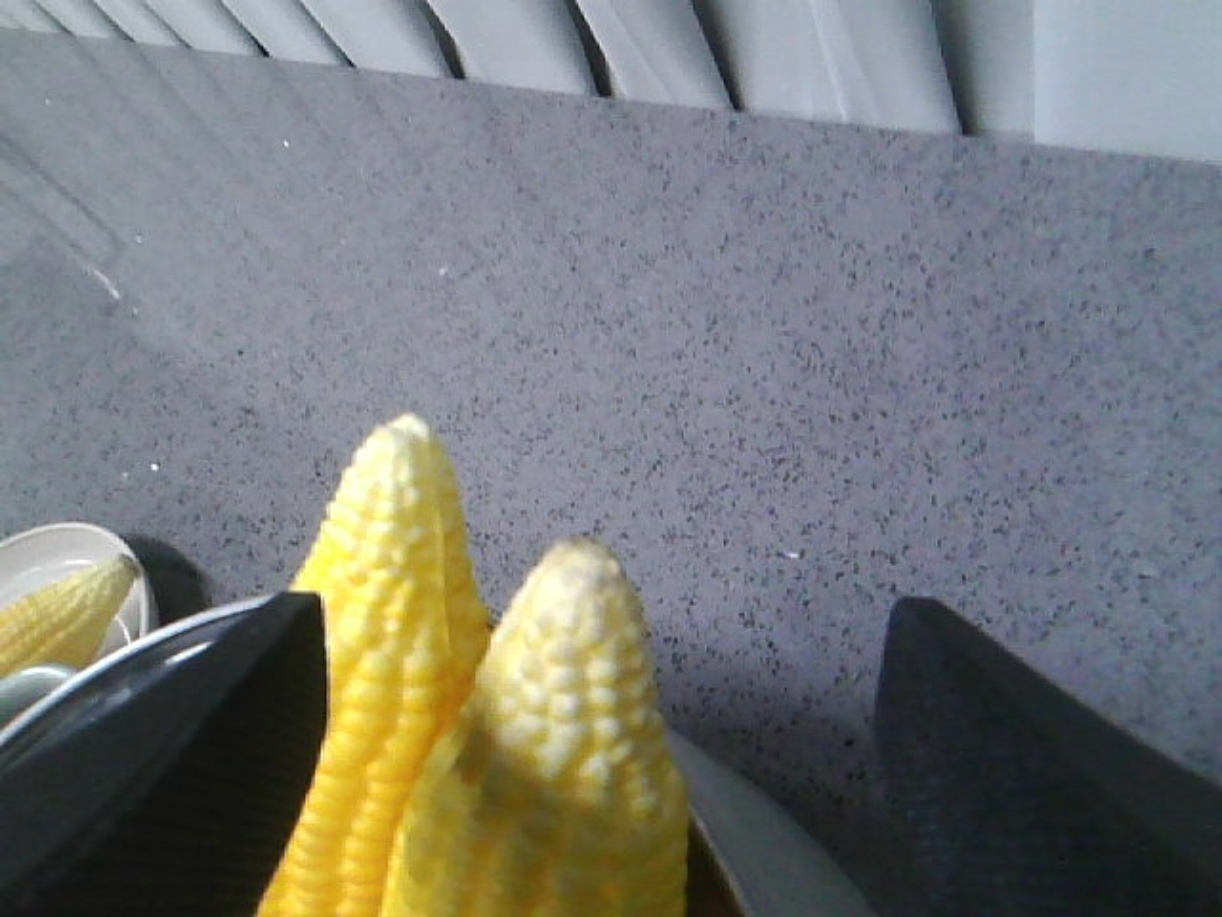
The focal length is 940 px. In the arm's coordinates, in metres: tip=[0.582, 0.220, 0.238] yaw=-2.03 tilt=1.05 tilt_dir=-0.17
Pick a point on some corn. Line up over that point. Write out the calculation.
Corn: pixel (545, 810)
Going straight down, the gripper lands at: (615, 665)
Gap right in the image ≈ -0.011 m
Gap up in the image ≈ -0.016 m
Image right, in the arm's axes = (cos(yaw), sin(yaw)) = (cos(-2.03), sin(-2.03)) = (-0.443, -0.896)
Image up, in the arm's axes = (-sin(yaw), cos(yaw)) = (0.896, -0.443)
Move = gap right × image right + gap up × image up = -0.011 × (-0.443, -0.896) + (-0.016) × (0.896, -0.443) = (-0.009, 0.017) m
Goal = tip + move = (0.582, 0.220) + (-0.009, 0.017) = (0.573, 0.237) m
Distance to move = √((-0.009)² + 0.017²) = 0.019 m
Lined up before the move (within 0.02 m)? 0.019 < 0.02, so yes
